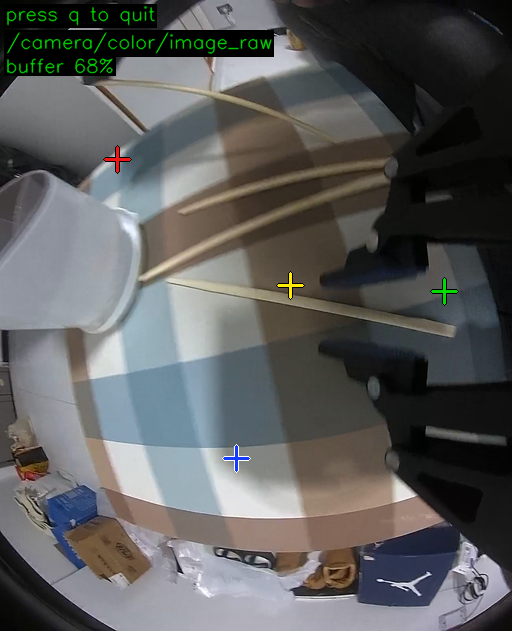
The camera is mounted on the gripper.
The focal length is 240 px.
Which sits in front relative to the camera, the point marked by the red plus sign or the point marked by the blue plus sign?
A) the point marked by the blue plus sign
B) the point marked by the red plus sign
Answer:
A) the point marked by the blue plus sign
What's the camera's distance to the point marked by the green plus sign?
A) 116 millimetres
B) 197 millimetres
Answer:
A) 116 millimetres
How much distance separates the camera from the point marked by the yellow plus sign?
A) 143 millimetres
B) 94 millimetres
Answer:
A) 143 millimetres
